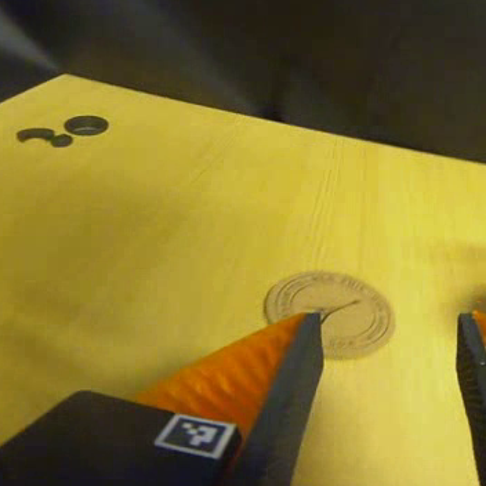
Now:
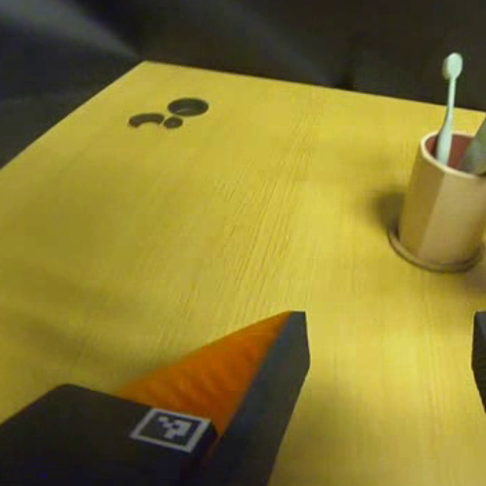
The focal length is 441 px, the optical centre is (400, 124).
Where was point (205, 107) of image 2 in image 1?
[104, 126]
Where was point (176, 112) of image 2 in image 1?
[71, 130]
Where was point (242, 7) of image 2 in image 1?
[159, 17]
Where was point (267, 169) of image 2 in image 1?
[140, 203]
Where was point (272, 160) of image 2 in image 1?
[150, 194]
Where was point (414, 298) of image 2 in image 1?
hidden
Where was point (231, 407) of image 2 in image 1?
on the gripper
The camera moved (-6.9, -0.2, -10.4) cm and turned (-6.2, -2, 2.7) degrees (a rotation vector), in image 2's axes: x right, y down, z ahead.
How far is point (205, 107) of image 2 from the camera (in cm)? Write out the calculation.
Same point in image 1: (104, 126)
Lens distortion: too large to triangulate
Estimated depth ~ 53.8 cm
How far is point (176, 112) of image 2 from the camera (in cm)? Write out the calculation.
Same point in image 1: (71, 130)
Lens distortion: too large to triangulate
Estimated depth ~ 50.8 cm
